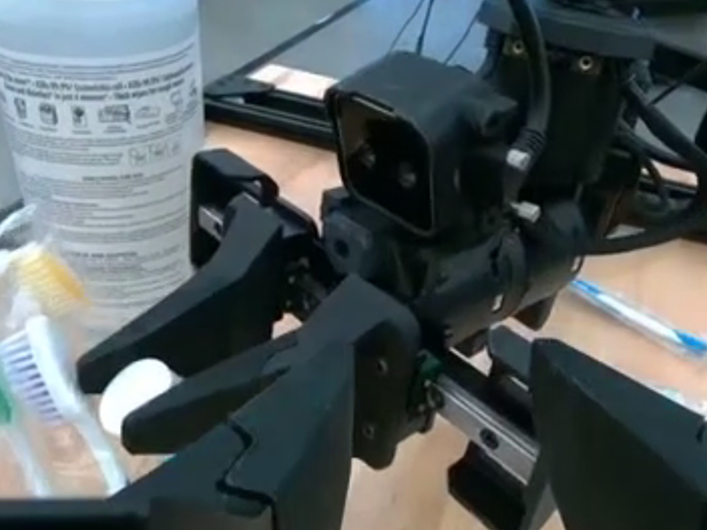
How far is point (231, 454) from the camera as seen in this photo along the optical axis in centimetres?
6.8

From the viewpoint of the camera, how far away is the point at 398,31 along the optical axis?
11.982 ft

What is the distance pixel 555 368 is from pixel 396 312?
87mm

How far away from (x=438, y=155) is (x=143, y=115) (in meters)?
0.202

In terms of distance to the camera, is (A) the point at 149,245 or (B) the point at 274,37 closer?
(A) the point at 149,245

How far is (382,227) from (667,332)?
0.326m

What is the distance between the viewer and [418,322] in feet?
0.647

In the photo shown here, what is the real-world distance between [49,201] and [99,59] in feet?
0.295

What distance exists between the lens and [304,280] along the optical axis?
0.229 metres

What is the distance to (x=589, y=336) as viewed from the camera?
1.469 ft

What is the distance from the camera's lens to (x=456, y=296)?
0.671 ft

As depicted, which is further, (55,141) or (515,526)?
(55,141)

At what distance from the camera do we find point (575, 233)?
0.836 feet

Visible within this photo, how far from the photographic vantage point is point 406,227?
207mm

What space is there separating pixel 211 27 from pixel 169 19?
345.5 centimetres

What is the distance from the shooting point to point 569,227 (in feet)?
0.824

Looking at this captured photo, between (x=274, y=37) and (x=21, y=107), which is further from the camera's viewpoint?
(x=274, y=37)

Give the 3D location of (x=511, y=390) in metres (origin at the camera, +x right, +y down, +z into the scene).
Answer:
(0.045, 0.036, 0.185)

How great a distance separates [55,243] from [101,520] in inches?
14.59

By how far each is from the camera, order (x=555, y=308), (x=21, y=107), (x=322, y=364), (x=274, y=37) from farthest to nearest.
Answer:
1. (x=274, y=37)
2. (x=555, y=308)
3. (x=21, y=107)
4. (x=322, y=364)

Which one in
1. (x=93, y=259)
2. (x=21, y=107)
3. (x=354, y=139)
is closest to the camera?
(x=354, y=139)

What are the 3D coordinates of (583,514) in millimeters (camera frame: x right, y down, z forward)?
(30, 32, 84)

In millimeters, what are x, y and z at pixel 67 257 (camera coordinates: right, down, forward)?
(-162, -4, 375)
